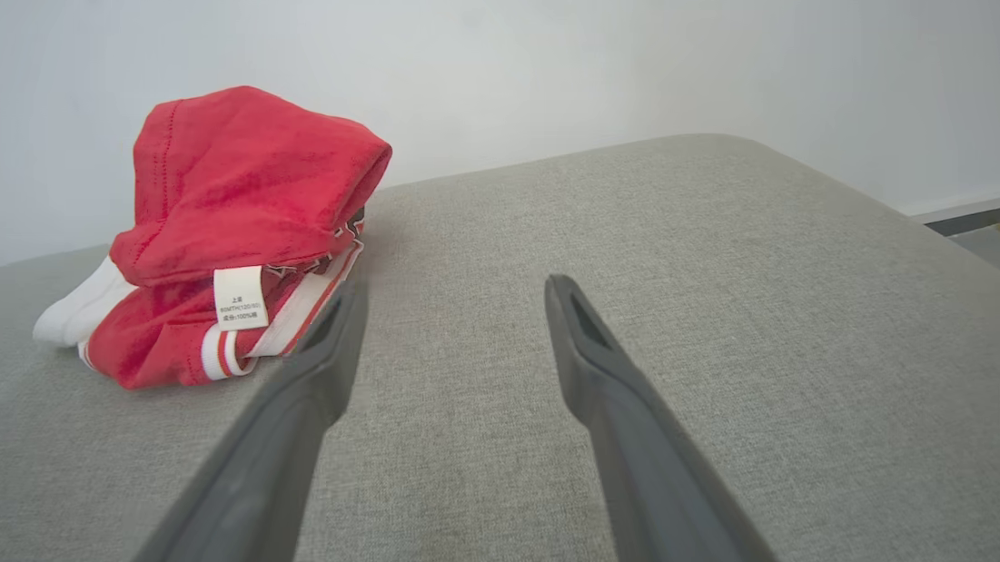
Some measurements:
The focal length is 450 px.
Q1. Is the white care label at (239, 300)'s width under 3in?
A1. yes

Q2. how far away is the garment at (259, 170) from the white care label at (239, 300)
A2. ~3.0in

